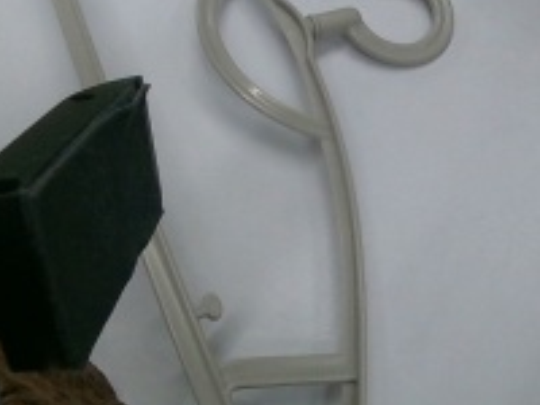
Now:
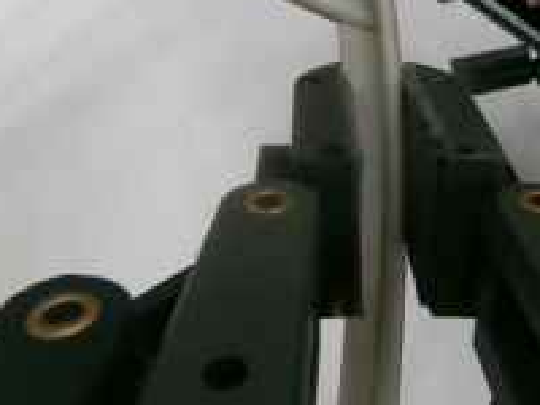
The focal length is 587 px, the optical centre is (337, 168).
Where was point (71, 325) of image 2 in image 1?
on the gripper
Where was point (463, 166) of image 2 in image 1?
on the gripper
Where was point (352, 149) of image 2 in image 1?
moved
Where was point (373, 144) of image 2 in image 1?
moved
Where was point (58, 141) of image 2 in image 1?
out of view
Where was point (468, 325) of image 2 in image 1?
out of view
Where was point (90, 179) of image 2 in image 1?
out of view
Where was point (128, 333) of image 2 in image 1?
on the gripper
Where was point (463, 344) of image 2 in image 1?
out of view
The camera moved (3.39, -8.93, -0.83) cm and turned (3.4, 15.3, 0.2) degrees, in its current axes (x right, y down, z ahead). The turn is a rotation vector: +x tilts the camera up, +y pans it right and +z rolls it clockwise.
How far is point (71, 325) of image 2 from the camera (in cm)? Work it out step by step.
In image 1: it moves with the camera, so can't triangulate
Estimated depth ~ 6.0 cm
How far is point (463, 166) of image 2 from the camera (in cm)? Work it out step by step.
In image 1: it moves with the camera, so can't triangulate
Estimated depth ~ 8.1 cm
